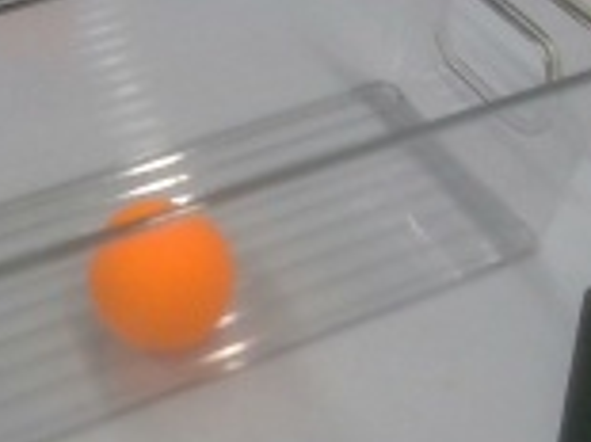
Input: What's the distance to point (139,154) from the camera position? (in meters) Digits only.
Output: 0.289
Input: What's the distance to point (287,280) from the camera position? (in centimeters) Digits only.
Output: 22.2
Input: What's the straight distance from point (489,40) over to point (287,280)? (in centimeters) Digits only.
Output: 10.7
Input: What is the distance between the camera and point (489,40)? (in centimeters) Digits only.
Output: 27.3
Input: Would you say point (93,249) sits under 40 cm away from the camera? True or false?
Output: True
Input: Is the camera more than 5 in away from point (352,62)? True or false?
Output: True
